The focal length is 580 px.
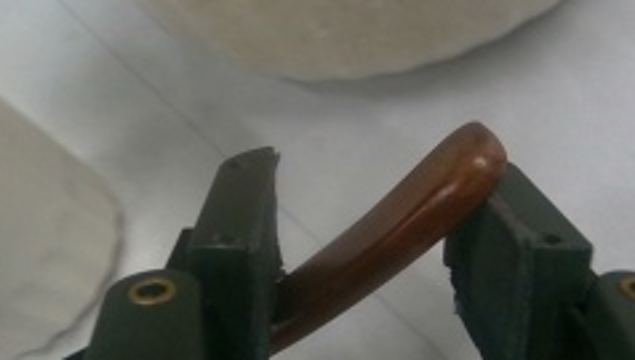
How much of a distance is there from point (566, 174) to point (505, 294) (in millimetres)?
72

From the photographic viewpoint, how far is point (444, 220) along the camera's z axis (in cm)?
8.7

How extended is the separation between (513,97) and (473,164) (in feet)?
0.248

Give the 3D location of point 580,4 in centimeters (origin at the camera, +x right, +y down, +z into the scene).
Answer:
(7.2, -4.9, 15.9)

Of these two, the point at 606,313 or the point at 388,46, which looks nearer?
the point at 606,313

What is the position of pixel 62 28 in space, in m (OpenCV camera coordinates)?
(-0.107, -0.064, 0.239)

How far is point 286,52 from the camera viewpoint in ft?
0.463

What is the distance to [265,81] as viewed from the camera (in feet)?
0.606

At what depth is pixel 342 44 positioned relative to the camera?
0.134m

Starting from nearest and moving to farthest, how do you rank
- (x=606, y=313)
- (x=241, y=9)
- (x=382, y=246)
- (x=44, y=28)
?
1. (x=606, y=313)
2. (x=382, y=246)
3. (x=241, y=9)
4. (x=44, y=28)

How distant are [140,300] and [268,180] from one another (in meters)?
0.030

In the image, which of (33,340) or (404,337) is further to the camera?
(33,340)

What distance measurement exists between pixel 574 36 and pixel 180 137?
120 mm

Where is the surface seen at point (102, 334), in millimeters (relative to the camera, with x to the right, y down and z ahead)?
(-23, 17, 63)

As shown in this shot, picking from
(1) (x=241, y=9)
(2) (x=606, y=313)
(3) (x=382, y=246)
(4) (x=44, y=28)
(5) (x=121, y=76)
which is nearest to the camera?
(2) (x=606, y=313)

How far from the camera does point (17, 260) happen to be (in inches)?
5.39

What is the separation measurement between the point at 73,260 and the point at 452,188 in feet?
0.358

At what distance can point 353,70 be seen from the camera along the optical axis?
147mm

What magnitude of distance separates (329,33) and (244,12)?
0.020m

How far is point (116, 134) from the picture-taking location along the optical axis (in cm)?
19.9

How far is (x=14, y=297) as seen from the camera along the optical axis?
14.1 centimetres

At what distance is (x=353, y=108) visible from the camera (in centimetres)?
16.9

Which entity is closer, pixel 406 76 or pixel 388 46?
pixel 388 46
